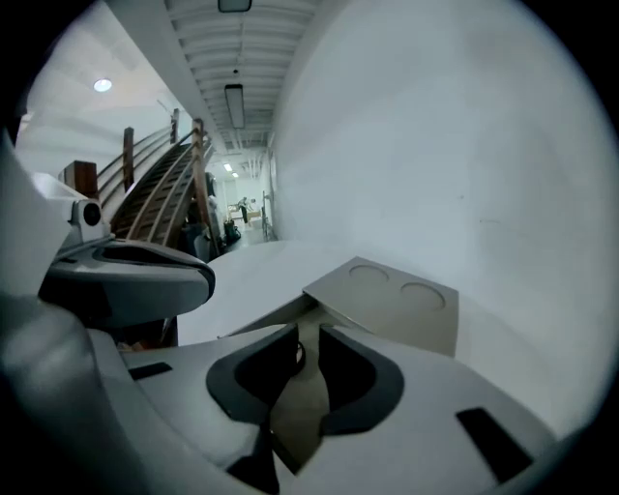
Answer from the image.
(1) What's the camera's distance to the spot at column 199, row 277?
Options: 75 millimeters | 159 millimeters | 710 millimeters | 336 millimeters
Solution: 75 millimeters
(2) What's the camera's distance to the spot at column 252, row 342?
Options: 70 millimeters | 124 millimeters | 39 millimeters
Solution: 70 millimeters
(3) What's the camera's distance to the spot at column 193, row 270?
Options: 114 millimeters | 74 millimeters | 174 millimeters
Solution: 74 millimeters
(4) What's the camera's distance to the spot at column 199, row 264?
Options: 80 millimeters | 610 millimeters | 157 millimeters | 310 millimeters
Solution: 80 millimeters
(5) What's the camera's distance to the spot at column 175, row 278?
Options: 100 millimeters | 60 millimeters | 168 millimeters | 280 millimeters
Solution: 60 millimeters
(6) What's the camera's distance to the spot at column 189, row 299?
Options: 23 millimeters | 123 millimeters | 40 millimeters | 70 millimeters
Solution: 70 millimeters
